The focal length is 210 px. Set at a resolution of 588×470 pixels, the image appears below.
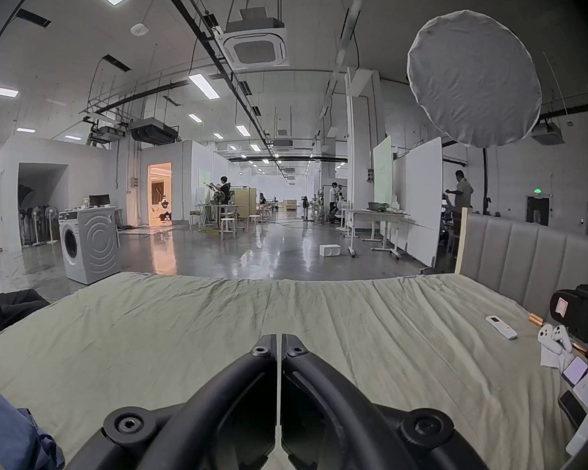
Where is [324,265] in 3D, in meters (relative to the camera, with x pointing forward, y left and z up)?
(2.886, -0.418, -0.413)

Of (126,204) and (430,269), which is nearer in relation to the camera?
(430,269)

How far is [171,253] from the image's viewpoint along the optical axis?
11.111 ft

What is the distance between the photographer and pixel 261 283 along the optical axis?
3.050ft

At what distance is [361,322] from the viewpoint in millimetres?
620

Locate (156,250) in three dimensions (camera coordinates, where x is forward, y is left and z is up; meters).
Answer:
(3.523, 2.606, -0.285)

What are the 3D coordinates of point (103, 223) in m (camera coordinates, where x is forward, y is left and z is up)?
(1.795, 2.162, 0.154)

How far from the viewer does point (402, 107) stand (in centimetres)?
608.0

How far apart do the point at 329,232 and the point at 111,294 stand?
17.406ft

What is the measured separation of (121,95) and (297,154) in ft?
21.365

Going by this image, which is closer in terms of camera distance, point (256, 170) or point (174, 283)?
point (174, 283)

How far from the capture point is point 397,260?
10.263 feet

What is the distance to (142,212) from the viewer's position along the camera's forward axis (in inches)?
248.22

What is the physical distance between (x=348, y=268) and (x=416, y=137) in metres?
6.604

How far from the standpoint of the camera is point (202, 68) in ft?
12.073

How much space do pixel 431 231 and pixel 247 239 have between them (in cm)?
354.8

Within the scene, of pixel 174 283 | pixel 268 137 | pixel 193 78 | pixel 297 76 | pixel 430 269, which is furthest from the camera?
pixel 268 137

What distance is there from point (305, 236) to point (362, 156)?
2.842 metres

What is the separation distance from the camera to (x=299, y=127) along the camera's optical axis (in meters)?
7.737

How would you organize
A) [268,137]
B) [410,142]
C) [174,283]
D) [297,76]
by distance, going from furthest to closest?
[268,137]
[410,142]
[297,76]
[174,283]

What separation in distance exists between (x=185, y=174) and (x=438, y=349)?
7538 mm

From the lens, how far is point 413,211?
3.146 meters
